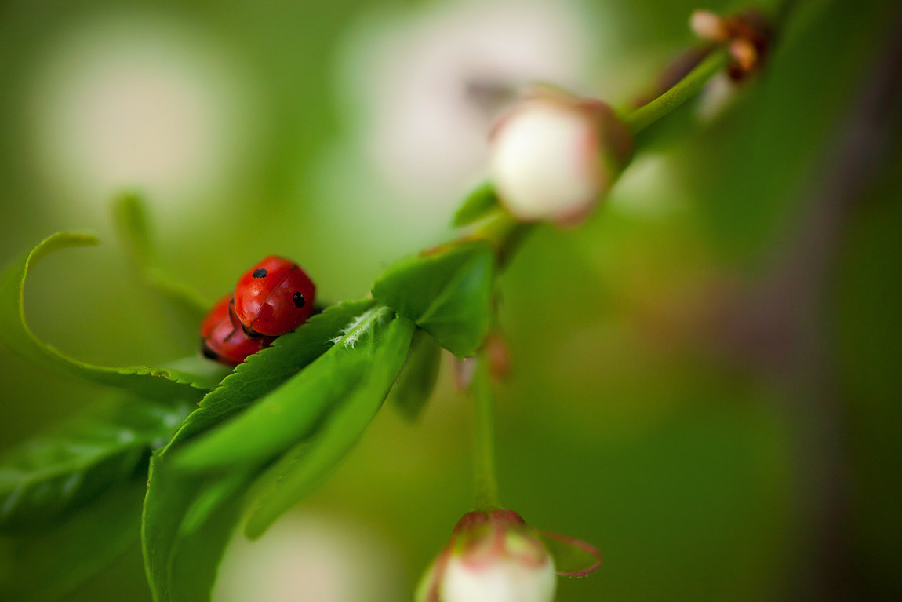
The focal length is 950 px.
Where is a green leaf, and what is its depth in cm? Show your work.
Location: (300, 398)
Endpoints: (187, 470), (407, 322)
Size in the image = √((407 - 187)² + (470 - 322)²) = 265 px
True size ≈ 1.2 cm
Depth = focal length · true size / size in the image = 950 · 1.2 / 265 = 4.3 cm
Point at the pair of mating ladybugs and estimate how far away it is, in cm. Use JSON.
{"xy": [258, 311], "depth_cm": 5.1}
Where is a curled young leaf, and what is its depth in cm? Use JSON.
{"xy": [149, 258], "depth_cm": 6.2}
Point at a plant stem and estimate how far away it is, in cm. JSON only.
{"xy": [482, 438], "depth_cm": 5.4}
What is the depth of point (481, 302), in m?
0.048
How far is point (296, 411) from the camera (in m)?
0.043
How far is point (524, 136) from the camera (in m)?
0.049
